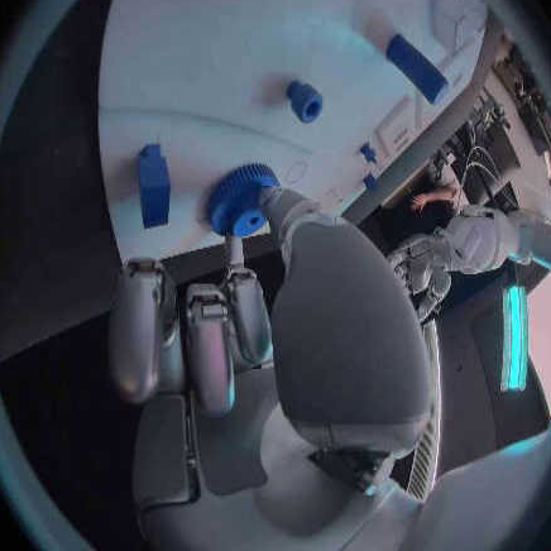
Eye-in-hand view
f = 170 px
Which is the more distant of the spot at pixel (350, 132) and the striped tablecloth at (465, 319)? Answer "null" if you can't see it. null
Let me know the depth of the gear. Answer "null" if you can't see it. around 4.9 inches
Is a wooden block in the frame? no
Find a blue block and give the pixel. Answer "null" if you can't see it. (154, 183)
